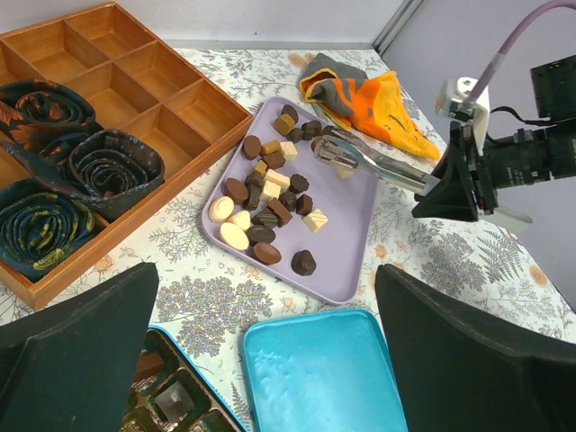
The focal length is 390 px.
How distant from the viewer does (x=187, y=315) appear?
40.1 cm

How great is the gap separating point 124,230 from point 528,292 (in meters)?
0.659

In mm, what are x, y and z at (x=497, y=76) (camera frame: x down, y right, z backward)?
(-275, 411, -775)

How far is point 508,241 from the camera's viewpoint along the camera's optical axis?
2.395ft

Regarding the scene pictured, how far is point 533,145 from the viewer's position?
41.0 cm

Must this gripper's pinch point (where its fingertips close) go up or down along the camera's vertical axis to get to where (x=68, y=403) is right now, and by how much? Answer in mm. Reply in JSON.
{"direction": "down", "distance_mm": 21}

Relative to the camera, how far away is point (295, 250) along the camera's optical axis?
50.2 centimetres

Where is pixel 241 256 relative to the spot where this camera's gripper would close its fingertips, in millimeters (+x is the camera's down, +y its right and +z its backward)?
(27, -46, -303)

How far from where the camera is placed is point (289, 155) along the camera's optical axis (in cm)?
56.8

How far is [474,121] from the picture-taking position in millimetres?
405

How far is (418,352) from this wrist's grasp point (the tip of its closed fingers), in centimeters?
6.3

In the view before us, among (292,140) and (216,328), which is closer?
(216,328)

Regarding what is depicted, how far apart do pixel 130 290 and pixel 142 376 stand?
10.14 inches

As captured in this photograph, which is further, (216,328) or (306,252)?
(306,252)

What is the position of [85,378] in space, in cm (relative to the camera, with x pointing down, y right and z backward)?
(3.9, -4.8, -8.9)

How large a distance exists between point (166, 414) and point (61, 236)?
18.5 cm

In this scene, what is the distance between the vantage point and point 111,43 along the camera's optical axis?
1.786ft

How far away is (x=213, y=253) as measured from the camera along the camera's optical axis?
0.452 metres

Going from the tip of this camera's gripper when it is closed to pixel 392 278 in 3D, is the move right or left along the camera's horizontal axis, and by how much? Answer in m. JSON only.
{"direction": "right", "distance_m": 0.043}

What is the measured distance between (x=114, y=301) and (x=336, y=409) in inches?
14.78

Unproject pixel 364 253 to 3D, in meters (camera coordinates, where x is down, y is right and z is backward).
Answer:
(0.052, 0.104, -0.538)

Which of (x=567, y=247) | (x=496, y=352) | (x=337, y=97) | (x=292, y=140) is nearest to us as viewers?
(x=496, y=352)

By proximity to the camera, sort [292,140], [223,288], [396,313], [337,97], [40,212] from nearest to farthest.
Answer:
[396,313], [40,212], [223,288], [292,140], [337,97]

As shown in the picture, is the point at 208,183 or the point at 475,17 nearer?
the point at 208,183

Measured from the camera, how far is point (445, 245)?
0.643 m

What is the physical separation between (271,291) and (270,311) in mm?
26

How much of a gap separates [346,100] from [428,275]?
0.319 m
